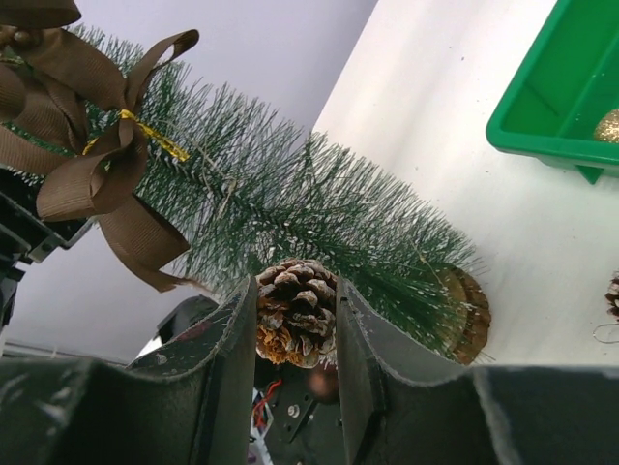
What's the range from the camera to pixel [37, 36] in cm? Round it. 15
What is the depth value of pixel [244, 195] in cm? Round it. 22
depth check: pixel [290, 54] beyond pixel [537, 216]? Yes.
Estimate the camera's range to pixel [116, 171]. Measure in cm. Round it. 14
